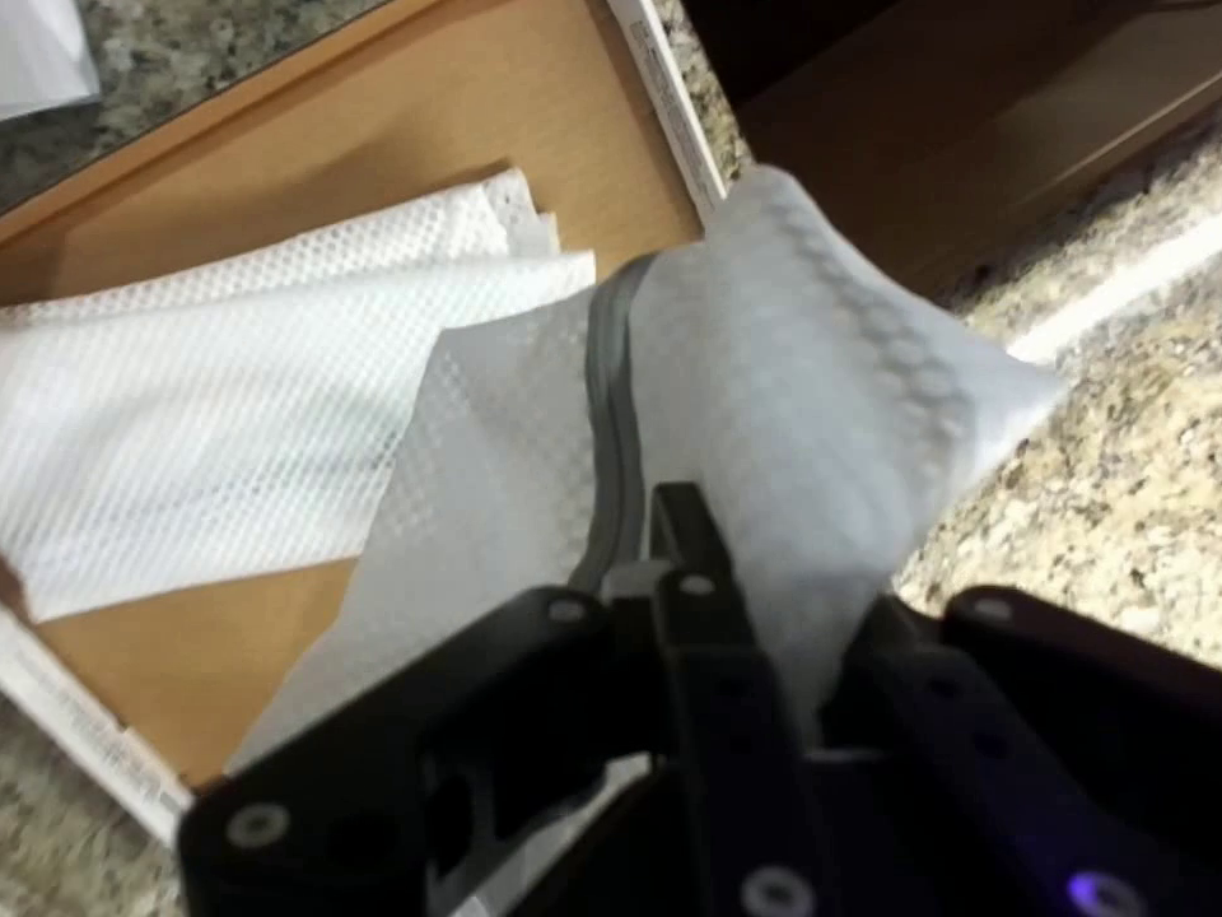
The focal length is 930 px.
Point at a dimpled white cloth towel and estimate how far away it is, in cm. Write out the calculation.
Location: (171, 412)
Endpoints: (229, 259), (311, 563)
Apparent span = √((311 - 229)² + (563 - 259)²) = 315 px
True span ≈ 14.7 cm
Depth = focal length · true span / apparent span = 930 · 14.7 / 315 = 43.4 cm
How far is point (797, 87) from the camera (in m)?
1.107
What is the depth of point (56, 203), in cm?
38.6
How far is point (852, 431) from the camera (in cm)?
13.6
